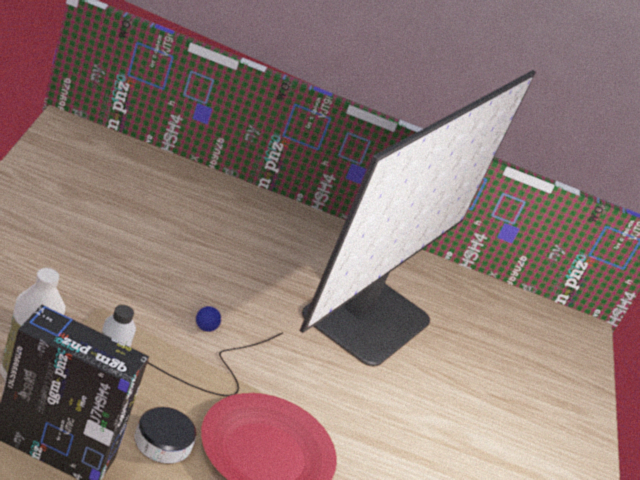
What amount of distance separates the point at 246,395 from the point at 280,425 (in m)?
0.07

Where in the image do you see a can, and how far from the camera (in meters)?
(165, 434), 1.679 meters

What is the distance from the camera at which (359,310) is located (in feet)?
6.81

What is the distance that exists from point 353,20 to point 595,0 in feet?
2.99

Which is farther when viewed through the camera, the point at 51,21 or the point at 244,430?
the point at 51,21

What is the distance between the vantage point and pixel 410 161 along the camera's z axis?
1.77 m

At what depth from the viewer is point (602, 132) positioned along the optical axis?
448.9 cm

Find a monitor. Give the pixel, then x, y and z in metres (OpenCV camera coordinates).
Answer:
(404, 222), at (0.139, -0.029, 1.936)

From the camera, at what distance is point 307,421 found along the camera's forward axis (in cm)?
181.9

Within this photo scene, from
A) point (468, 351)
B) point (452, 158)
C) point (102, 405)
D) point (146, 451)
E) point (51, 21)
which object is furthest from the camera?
point (51, 21)

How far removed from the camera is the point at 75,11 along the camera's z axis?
220.0 centimetres

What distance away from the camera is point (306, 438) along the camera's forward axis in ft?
5.91

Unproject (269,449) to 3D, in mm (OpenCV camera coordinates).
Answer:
(-76, 314, 1766)

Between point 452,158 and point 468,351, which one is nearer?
point 452,158

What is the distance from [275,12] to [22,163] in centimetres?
260.8

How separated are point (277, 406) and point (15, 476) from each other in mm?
426

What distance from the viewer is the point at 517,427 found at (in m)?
2.01

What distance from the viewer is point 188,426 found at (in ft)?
5.60

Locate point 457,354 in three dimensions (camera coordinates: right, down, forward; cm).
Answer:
(24.7, 20.5, 211.2)
